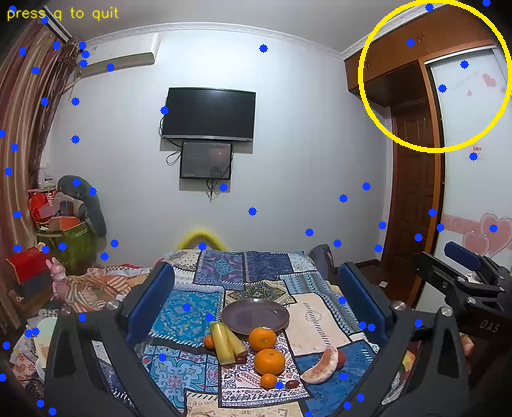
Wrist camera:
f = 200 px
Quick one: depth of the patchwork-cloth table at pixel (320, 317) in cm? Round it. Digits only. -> 50
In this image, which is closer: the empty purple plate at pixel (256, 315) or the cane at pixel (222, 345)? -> cane
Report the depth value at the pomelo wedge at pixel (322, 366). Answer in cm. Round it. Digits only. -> 30
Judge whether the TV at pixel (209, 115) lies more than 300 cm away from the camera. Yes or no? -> no
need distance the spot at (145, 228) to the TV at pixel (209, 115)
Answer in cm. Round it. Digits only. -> 104
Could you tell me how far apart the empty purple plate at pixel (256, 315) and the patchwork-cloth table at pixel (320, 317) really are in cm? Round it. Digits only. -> 19
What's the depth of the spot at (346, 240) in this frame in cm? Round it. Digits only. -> 195
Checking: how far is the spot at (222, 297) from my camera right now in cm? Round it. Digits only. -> 61
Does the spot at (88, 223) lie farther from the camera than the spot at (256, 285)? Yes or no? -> yes
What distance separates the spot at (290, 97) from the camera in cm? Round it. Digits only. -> 159
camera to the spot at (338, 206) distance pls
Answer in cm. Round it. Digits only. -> 185
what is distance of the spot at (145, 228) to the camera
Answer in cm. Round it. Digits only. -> 143
